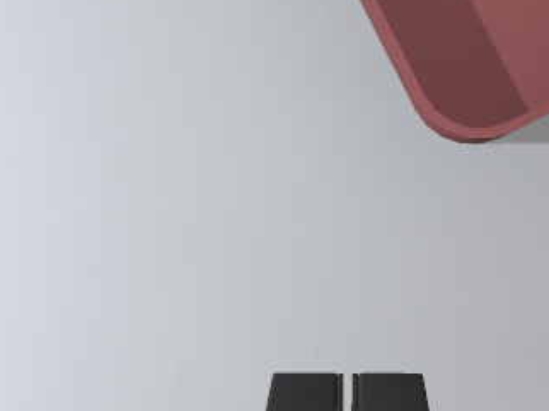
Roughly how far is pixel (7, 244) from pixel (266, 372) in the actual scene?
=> Pixel (7, 244) and pixel (266, 372) sit about 3.4 inches from each other.
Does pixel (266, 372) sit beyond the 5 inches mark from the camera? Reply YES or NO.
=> YES.
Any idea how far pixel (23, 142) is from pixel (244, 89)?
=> The distance of pixel (23, 142) from pixel (244, 89) is about 2.8 inches.
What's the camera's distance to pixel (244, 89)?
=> The distance from the camera to pixel (244, 89) is 9.0 inches.
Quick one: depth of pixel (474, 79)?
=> Pixel (474, 79) has a depth from the camera of 8.4 inches.
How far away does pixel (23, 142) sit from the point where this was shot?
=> The z-distance from the camera to pixel (23, 142) is 9.5 inches.
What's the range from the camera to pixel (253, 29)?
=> Measured from the camera, pixel (253, 29) is 9.0 inches away.
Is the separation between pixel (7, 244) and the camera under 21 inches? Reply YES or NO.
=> YES.
